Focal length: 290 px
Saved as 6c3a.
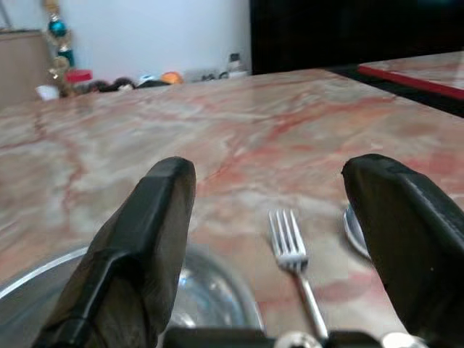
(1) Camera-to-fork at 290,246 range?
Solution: 0.226 meters or so.
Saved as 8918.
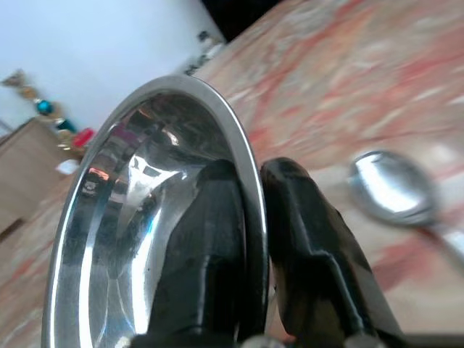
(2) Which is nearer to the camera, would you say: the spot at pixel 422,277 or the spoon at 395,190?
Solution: The spot at pixel 422,277.
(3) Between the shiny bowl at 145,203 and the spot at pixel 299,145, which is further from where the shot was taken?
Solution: The spot at pixel 299,145 lies farther out.
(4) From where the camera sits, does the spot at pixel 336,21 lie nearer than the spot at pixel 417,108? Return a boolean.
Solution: false
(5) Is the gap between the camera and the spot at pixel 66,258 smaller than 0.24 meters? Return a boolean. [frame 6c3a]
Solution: true
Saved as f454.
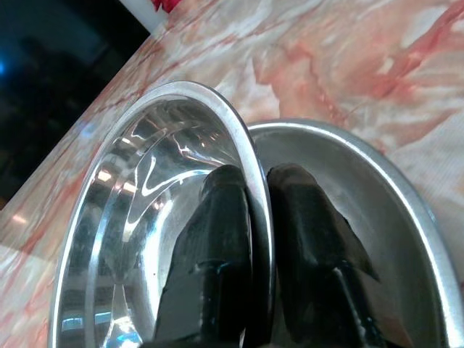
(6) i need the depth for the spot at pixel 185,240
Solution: It's 0.065 meters away.
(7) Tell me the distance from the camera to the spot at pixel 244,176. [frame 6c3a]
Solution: Its depth is about 0.333 meters.
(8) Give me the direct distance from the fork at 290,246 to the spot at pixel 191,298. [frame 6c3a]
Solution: roughly 0.087 meters
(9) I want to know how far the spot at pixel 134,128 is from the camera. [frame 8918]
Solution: Around 0.156 meters.
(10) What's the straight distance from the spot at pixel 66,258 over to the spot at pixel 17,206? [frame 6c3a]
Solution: About 0.197 meters.
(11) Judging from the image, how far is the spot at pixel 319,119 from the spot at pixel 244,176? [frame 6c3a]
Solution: The distance is about 0.216 meters.
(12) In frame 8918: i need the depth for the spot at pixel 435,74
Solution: Approximately 0.244 meters.
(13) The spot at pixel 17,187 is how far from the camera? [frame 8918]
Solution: Looks like 0.864 meters.
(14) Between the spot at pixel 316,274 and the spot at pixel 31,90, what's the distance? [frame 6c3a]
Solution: Roughly 1.161 meters in a straight line.
